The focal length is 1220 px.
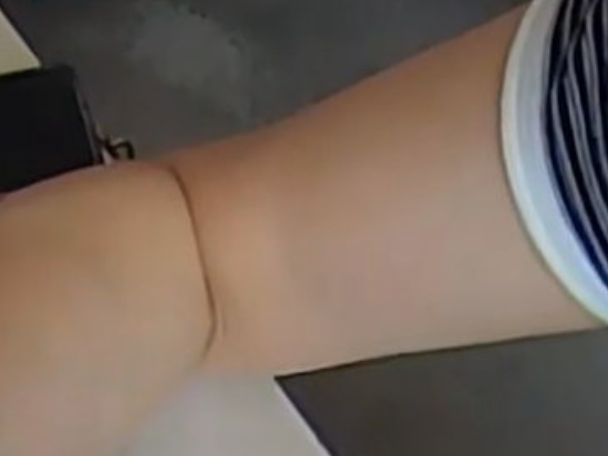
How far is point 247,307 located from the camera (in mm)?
361

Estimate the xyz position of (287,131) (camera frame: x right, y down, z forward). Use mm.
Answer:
(-5, -28, 362)

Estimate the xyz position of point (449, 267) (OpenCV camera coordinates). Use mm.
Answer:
(37, 10, 338)

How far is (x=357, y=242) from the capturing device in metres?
0.337

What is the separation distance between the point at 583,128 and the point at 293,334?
11.8 centimetres

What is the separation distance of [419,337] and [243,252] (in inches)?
2.16

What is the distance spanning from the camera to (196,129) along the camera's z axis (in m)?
1.803

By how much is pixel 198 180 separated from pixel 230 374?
0.070 m

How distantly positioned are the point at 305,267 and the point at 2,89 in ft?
0.748

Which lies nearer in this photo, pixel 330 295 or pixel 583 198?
pixel 583 198

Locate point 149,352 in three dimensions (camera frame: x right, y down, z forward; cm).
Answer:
(-4.3, 3.5, 34.3)

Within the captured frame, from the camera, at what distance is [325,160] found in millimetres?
349

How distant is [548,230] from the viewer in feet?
0.998

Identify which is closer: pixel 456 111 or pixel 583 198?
pixel 583 198

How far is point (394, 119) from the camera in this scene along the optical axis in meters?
0.342

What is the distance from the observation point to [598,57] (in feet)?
0.921

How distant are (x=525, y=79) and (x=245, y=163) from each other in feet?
0.330

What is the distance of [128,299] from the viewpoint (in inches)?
13.15

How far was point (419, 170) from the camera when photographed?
333 mm

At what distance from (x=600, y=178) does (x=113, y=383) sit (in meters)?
0.132

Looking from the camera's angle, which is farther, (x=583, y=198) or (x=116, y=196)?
(x=116, y=196)
